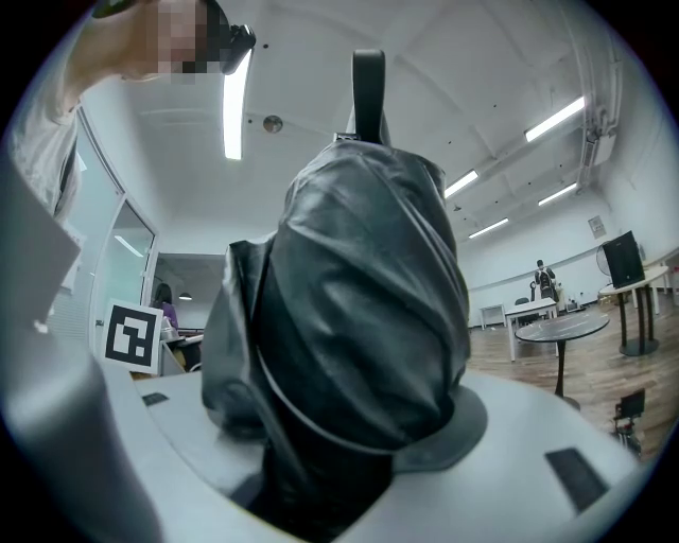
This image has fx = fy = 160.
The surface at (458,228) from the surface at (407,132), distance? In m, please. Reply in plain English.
I'd say 3.7 m.
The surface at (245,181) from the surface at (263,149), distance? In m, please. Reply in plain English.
I'd say 0.7 m.
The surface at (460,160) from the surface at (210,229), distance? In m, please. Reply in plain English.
I'd say 4.8 m.
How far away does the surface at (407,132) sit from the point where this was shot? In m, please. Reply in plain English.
I'd estimate 2.1 m.
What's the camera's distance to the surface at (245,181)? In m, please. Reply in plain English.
Estimated at 2.4 m.
